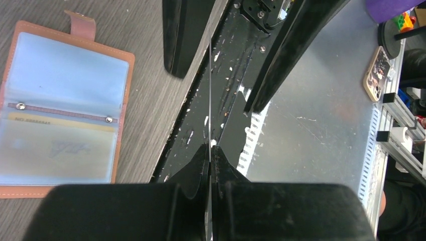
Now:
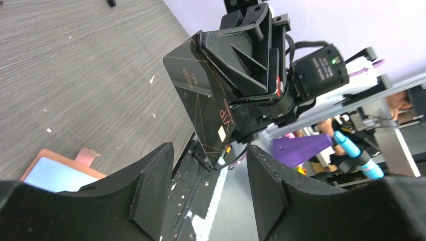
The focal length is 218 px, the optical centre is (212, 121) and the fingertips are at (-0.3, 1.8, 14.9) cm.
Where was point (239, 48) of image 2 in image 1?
out of view
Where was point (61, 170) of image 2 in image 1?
[56, 48]
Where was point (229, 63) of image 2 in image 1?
out of view
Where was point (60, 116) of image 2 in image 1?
out of view
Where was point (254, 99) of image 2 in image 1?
out of view
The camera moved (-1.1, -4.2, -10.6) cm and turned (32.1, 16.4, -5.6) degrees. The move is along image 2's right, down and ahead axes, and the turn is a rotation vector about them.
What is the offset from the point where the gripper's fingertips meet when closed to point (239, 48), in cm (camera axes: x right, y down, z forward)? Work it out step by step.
Match in image 1: out of view, so can't triangulate
Depth by eye: about 18.5 cm
Right of the camera = (x - centre x) * depth / focal length = (239 - 212) * 18.5 / 218 = 2.3 cm
Down from the camera = (y - centre y) * depth / focal length = (48 - 121) * 18.5 / 218 = -6.2 cm
From the fingertips = (right, down, depth) - fingertips = (2.3, -6.2, 18.5) - (-0.3, 1.8, 14.9) = (2.6, -8.0, 3.6) cm
Between the fingers? no
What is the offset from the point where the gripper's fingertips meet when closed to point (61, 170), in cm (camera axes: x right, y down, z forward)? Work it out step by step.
Match in image 1: (56, 48)
Lens distortion: small
With the camera's turn undone = (56, 48) rotated by (-32.1, -16.4, 5.6) degrees = (-48, 149)
Parallax in x = -48 - 61 = -109 px
Pixels from centre = -48 - 212 = -260 px
Depth = (focal length * move right - pixels from centre * move ahead) / parallax = (218 * (-1.1) - (-260) * (-10.6)) / (-109) = (-239.8 - 2756) / (-109) = -2995.8 / (-109) = 27.5 cm
Right of the camera: about -19.4 cm
Down from the camera: about 6.3 cm
From the fingertips = (right, down, depth) - fingertips = (-19.4, 6.3, 27.5) - (-0.3, 1.8, 14.9) = (-19.1, 4.5, 12.6) cm
Between the fingers? no
